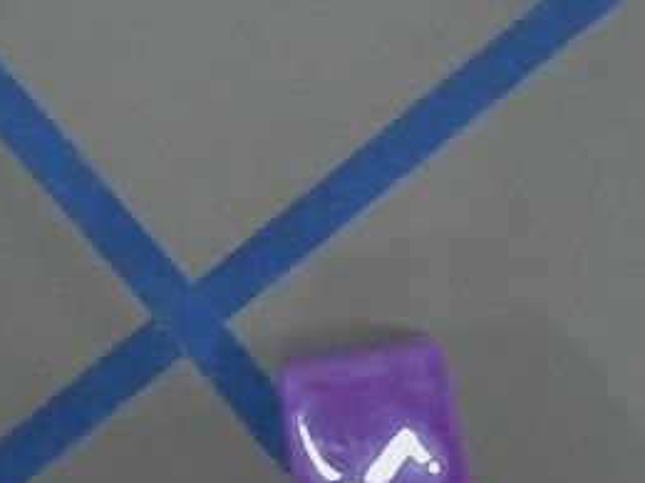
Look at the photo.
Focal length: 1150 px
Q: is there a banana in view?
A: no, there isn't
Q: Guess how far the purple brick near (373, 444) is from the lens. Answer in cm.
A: Roughly 20.2 cm.
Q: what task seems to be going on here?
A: it looks like the robot may be lining up to pick up a purple block, though that's not certain.
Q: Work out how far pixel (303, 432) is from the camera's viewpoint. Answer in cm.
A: Roughly 20.3 cm.
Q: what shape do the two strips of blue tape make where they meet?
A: they cross to make an x shape.
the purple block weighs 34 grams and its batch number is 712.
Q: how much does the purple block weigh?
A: the purple block weighs 34 grams.
